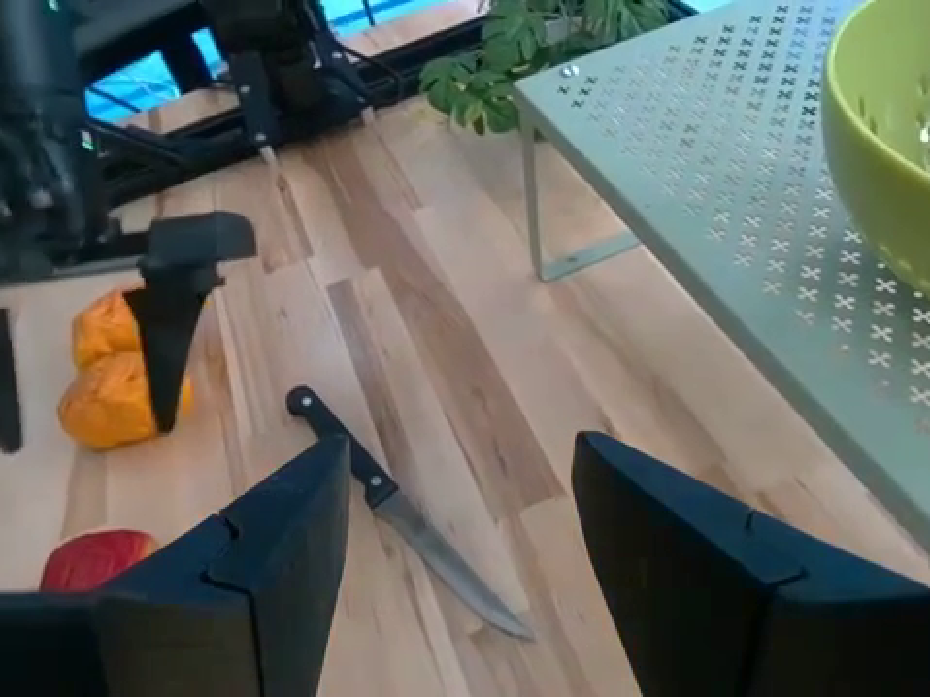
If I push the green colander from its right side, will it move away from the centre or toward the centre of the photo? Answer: toward the centre
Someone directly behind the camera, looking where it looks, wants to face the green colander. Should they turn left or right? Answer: right
